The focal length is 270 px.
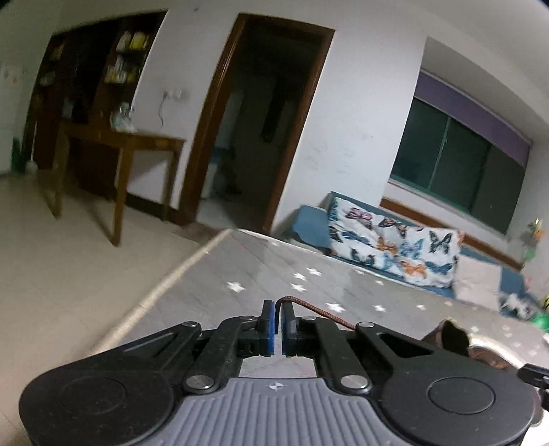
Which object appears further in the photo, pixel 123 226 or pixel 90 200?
pixel 90 200

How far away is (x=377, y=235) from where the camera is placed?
5.894 feet

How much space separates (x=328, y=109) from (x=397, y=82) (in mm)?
657

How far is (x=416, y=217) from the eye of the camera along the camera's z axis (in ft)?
7.462

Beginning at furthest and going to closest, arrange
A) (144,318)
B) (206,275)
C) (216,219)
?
(216,219)
(206,275)
(144,318)

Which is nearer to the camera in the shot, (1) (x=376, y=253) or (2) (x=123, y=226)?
(1) (x=376, y=253)

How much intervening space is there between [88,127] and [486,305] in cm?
334.3

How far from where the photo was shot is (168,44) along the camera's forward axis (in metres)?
1.973

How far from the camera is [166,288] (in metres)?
0.307

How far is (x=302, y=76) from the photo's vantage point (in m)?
2.835

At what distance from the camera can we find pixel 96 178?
2.380m

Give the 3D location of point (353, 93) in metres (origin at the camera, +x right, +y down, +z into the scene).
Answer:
(0.622, -1.050, 1.873)

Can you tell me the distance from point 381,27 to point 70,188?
3560 millimetres

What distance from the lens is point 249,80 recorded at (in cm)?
377.1

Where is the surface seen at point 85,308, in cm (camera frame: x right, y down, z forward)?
(-94.5, 40.3, 101.4)

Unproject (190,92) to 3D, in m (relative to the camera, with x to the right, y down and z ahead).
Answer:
(-0.743, -1.167, 2.066)

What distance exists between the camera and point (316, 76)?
1.882 meters

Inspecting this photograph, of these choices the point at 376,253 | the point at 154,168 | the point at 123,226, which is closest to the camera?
the point at 376,253

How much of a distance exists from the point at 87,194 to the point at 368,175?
2829 mm

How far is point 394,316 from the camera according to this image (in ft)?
1.356

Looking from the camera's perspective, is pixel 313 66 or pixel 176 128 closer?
pixel 313 66

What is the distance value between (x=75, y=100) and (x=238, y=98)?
2681mm

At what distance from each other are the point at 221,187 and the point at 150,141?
2333 millimetres
